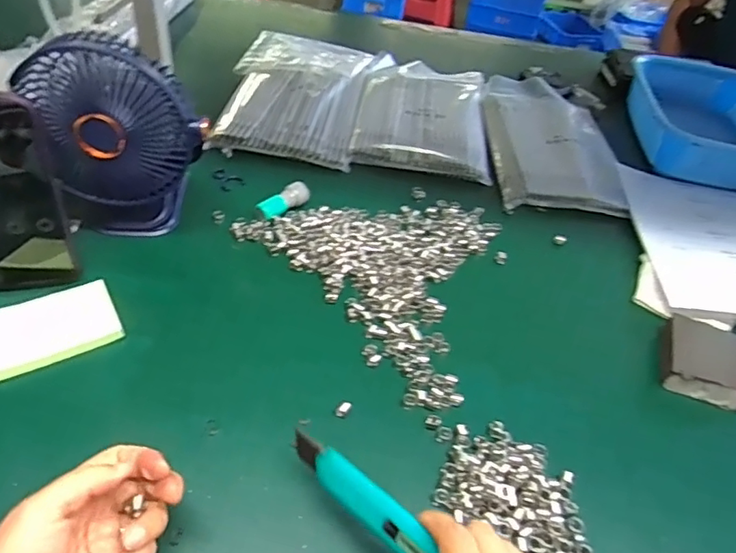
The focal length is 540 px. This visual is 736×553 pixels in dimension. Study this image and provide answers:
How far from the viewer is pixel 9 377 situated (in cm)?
41.9

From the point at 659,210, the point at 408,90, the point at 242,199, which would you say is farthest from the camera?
the point at 408,90

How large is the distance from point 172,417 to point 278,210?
0.259 metres

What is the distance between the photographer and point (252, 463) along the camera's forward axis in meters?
0.393

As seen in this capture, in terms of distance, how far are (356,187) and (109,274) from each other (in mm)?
299

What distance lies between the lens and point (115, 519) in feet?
1.059

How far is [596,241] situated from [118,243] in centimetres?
52.9

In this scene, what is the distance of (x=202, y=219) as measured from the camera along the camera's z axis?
584mm

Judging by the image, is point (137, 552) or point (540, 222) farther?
point (540, 222)

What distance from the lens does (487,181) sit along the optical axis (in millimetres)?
706

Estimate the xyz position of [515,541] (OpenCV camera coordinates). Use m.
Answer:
(0.100, 0.180, 0.368)

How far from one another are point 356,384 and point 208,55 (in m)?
0.895

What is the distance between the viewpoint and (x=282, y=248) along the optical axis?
56.3 cm

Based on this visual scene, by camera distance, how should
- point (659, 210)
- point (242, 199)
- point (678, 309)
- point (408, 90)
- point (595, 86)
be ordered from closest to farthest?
point (678, 309)
point (242, 199)
point (659, 210)
point (408, 90)
point (595, 86)

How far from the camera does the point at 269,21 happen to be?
113.1cm

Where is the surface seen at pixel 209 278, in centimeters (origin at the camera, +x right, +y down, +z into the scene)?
(-15.2, 0.2, 52.1)

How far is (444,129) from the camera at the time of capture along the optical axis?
76.7cm

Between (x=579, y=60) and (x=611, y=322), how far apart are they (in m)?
0.703

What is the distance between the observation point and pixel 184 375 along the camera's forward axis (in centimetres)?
44.4

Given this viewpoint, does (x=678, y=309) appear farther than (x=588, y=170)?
No

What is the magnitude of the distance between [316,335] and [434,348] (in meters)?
0.108

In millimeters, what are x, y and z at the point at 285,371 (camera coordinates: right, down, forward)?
(-70, 81, 459)

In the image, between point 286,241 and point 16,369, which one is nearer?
point 16,369
